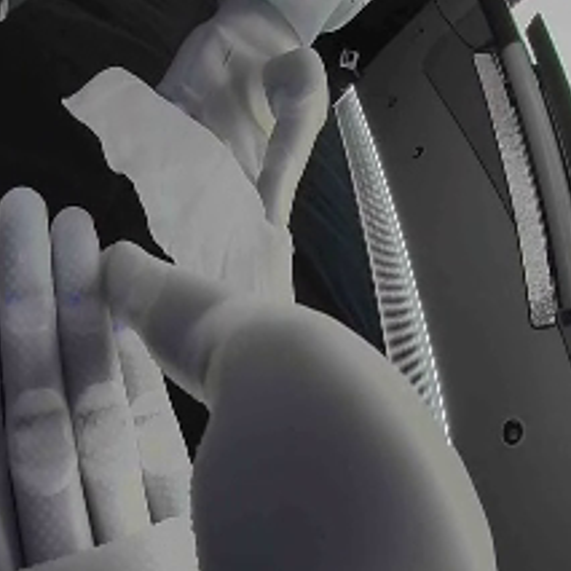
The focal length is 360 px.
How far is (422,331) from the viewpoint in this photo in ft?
5.346

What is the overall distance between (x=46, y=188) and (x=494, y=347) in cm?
156.7

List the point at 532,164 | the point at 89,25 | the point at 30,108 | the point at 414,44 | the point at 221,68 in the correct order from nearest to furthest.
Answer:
the point at 221,68 → the point at 532,164 → the point at 30,108 → the point at 89,25 → the point at 414,44

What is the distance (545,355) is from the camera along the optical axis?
117.9 cm

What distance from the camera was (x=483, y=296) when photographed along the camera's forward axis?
145.7 cm

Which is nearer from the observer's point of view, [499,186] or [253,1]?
[253,1]

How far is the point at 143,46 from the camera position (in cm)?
120.1

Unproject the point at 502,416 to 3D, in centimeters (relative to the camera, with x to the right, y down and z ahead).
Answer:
(84.8, 36.9, 122.9)

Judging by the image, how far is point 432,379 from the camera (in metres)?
1.495

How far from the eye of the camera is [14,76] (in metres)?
0.713

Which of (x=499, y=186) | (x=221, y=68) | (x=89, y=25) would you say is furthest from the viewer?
(x=499, y=186)

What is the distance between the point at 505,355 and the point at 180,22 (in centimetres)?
181.3

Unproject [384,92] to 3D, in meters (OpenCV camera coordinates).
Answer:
(0.722, -1.098, 2.440)

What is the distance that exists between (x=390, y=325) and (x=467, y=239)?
498mm

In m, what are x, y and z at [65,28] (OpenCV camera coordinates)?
(-0.671, -0.705, 0.933)

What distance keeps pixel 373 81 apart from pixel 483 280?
1.628 metres

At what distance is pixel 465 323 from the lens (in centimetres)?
148.6

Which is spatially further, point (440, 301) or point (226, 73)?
point (440, 301)

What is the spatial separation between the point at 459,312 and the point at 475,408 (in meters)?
0.355

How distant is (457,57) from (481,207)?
0.915m

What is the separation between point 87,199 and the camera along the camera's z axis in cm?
73.8

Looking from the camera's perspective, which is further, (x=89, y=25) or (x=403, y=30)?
(x=403, y=30)

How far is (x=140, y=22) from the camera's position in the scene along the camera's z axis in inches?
49.97
